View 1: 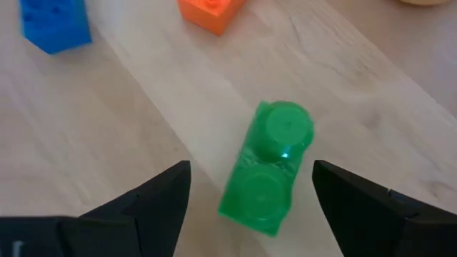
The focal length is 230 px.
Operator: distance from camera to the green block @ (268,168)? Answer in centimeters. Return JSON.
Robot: {"answer_cm": 10.3}
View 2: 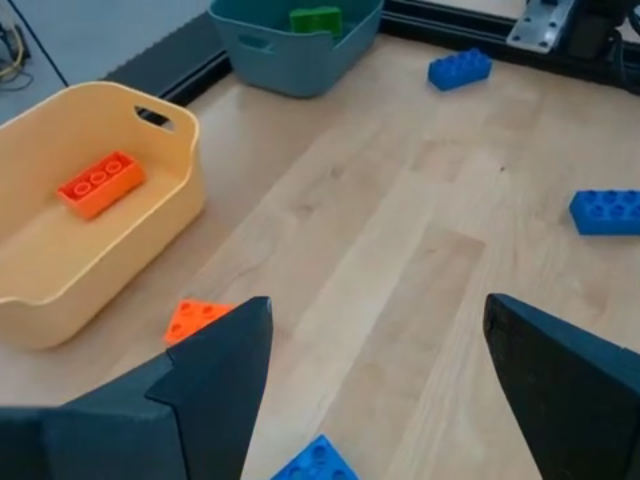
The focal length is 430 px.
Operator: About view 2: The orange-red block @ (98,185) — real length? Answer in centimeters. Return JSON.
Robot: {"answer_cm": 6.4}
